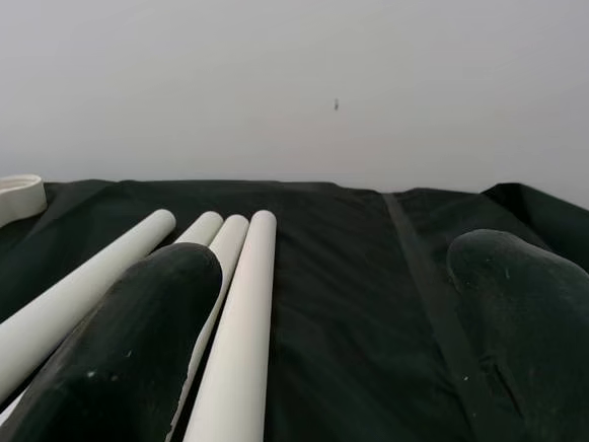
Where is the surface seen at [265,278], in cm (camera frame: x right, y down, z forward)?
(-2.2, 4.3, 30.5)

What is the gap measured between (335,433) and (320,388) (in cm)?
2.9

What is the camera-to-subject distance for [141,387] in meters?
0.062

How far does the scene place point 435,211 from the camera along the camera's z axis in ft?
1.518

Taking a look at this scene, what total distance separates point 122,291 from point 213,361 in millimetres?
157

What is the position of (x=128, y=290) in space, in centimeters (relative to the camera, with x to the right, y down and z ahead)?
(-2.8, 1.2, 7.0)

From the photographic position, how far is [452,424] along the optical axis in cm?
20.4

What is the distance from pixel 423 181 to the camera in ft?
1.688

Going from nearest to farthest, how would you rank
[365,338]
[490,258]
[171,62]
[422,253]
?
1. [490,258]
2. [365,338]
3. [422,253]
4. [171,62]

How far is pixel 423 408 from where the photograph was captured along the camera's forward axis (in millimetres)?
217

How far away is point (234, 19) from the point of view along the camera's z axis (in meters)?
0.472

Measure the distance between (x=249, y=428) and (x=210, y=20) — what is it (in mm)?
447

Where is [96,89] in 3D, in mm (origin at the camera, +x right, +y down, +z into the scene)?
(-252, -167, 516)

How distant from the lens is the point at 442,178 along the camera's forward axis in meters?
0.511

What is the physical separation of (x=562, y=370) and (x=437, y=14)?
479 mm

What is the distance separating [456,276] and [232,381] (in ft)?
0.461

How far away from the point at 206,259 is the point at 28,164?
1.931 ft

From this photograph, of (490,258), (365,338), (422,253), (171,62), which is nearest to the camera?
(490,258)

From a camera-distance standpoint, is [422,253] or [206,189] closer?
[422,253]

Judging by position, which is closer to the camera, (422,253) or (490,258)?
(490,258)

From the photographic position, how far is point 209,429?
0.171 m

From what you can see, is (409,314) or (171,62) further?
(171,62)

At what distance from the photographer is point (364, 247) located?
1.252 feet
